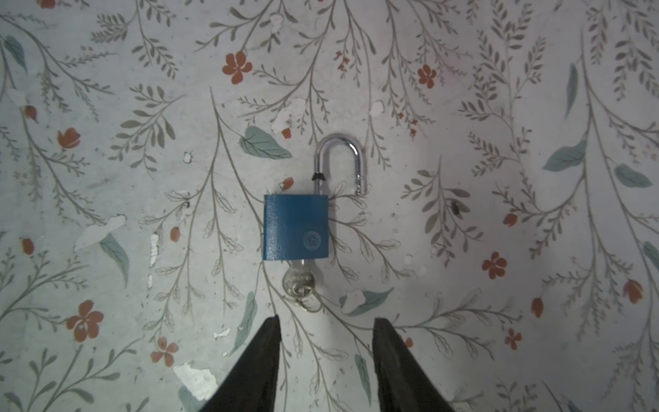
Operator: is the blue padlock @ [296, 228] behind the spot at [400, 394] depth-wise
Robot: Yes.
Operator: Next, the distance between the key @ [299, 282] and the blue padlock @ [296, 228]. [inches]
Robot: 1.3
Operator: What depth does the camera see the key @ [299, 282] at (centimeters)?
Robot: 14.1
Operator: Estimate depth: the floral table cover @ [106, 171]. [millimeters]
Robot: 135
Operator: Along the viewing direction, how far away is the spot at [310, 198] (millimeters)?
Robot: 132
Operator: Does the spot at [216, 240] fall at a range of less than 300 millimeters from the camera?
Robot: Yes.
